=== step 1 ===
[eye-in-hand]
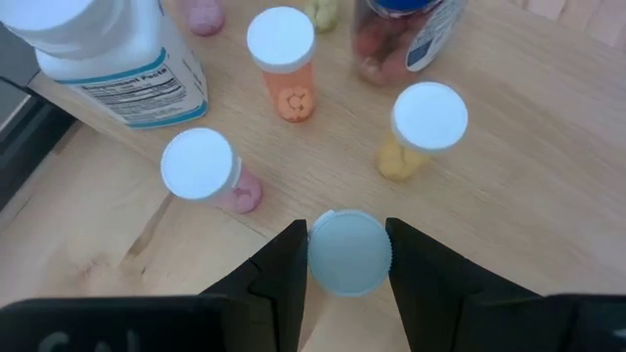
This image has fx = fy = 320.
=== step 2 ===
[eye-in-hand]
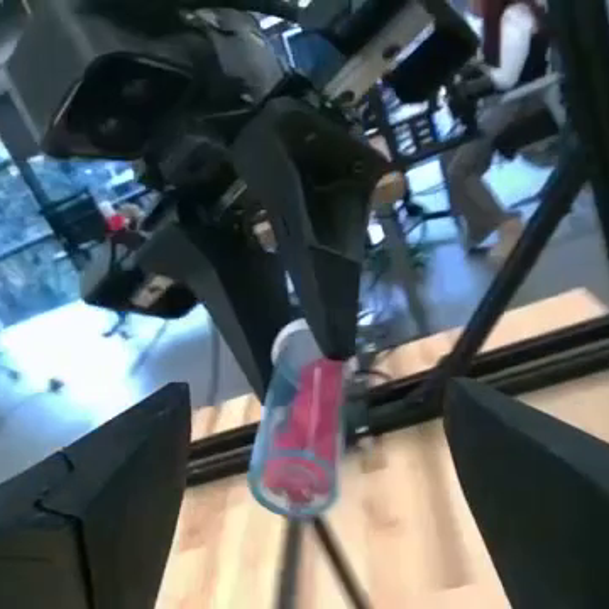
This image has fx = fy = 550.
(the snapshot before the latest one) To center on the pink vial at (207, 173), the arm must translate left.
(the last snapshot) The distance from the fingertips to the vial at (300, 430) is 28 mm.
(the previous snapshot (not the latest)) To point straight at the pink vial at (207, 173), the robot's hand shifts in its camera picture up.
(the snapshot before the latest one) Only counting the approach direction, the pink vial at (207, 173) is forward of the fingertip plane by 7 mm.
